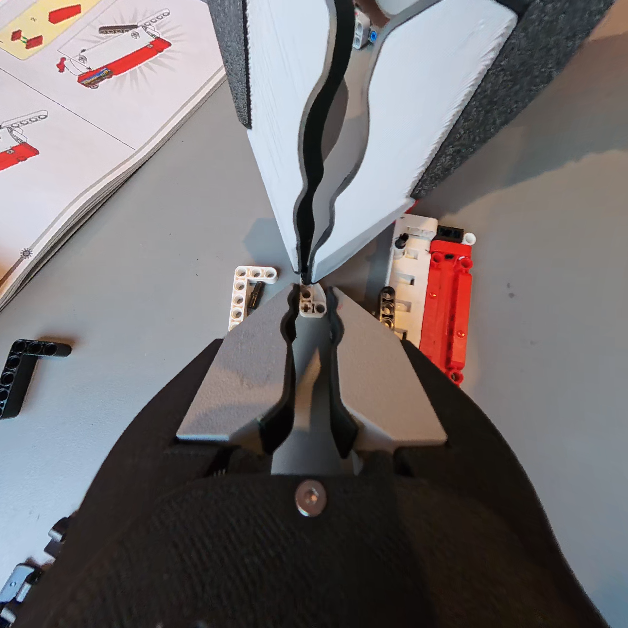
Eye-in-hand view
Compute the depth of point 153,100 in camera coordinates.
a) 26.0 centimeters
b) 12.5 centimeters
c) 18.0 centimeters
c
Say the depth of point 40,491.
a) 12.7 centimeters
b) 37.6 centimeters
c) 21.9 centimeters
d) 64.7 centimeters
a
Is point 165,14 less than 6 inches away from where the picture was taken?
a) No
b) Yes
a
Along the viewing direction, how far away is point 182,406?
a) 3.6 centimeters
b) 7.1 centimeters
b
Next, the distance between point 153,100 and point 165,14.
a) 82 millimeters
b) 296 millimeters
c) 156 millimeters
a
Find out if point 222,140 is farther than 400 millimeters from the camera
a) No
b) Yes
a
